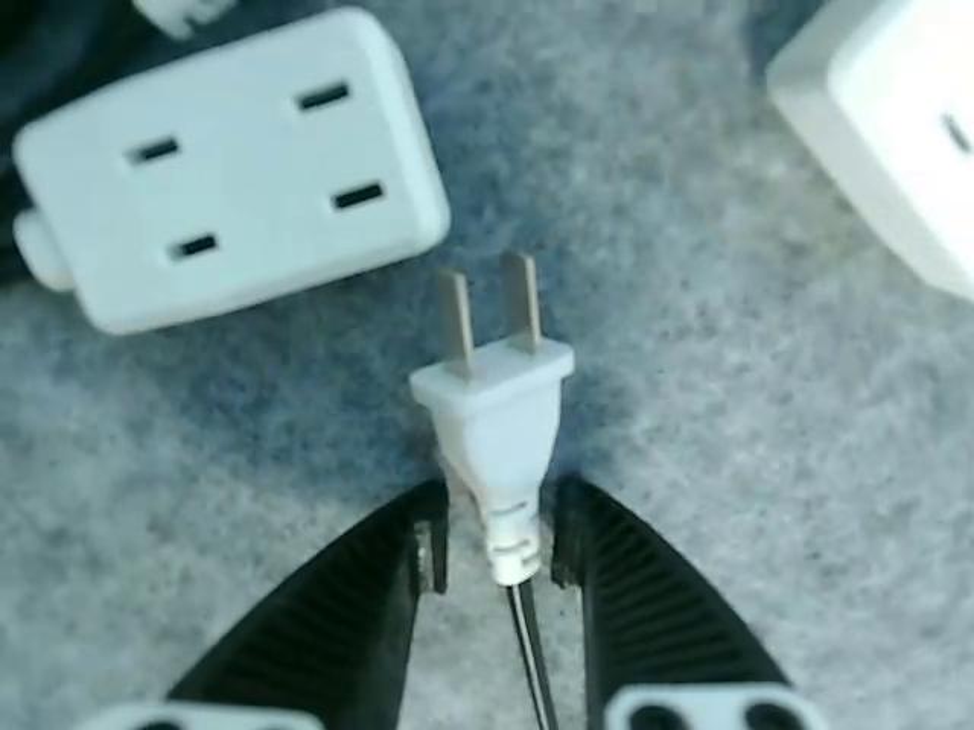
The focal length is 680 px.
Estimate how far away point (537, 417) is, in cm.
10.9
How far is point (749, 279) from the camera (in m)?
0.125
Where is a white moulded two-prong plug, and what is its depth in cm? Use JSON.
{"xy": [496, 403], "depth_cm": 10.4}
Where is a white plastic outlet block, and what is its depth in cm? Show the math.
Pixel: (229, 168)
Opposite edges: (17, 244), (422, 117)
Span in the image = sqrt((422 - 17)^2 + (244 - 117)^2) = 424 px
Real span ≈ 5.9 cm
Distance from the camera = focal length * real span / span in the image = 680 * 5.9 / 424 = 9.5 cm
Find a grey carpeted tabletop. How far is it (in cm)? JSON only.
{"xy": [729, 380], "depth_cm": 12.9}
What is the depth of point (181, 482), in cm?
12.6
